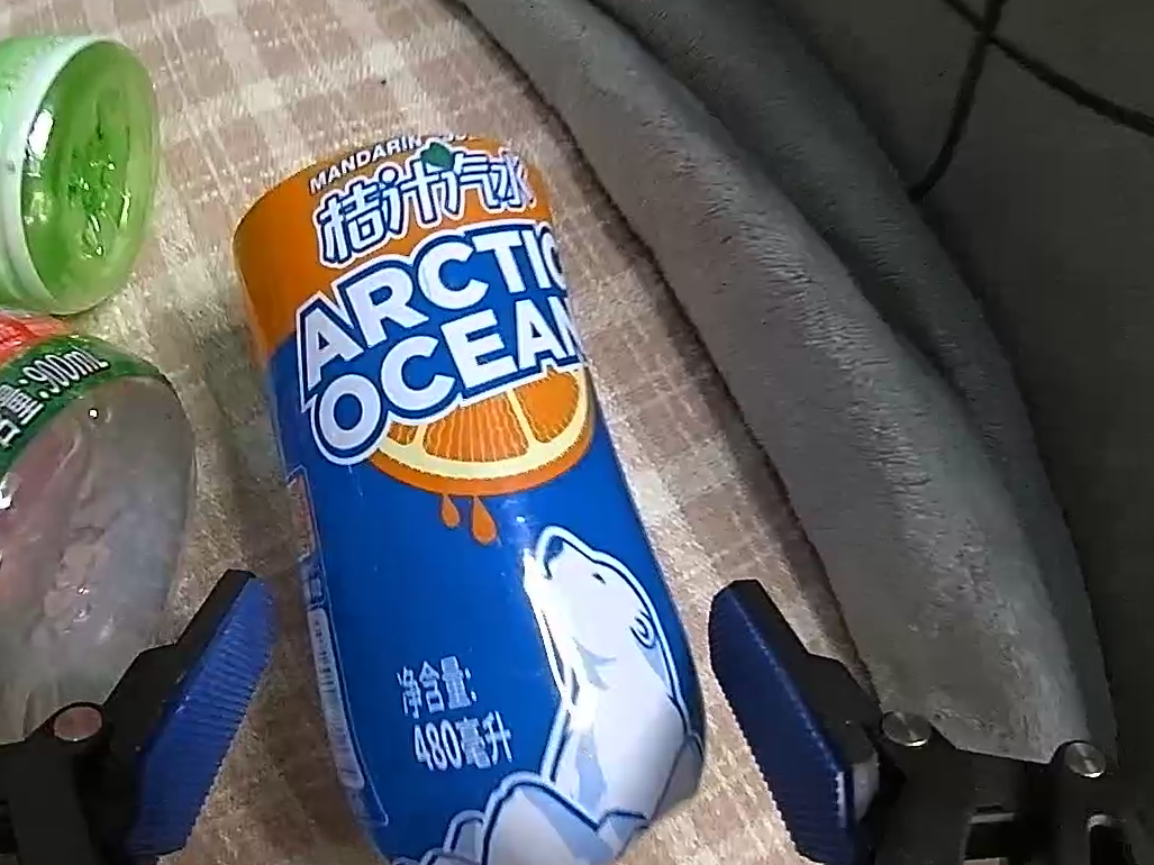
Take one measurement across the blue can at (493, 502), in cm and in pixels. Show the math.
Physical size ≈ 5.4 cm
Endpoints: (299, 562), (619, 464)
Size in the image = √((619 - 299)² + (562 - 464)²) = 335 px
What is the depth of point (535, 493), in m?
0.098
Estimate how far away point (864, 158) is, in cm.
13.8
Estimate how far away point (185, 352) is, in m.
0.156
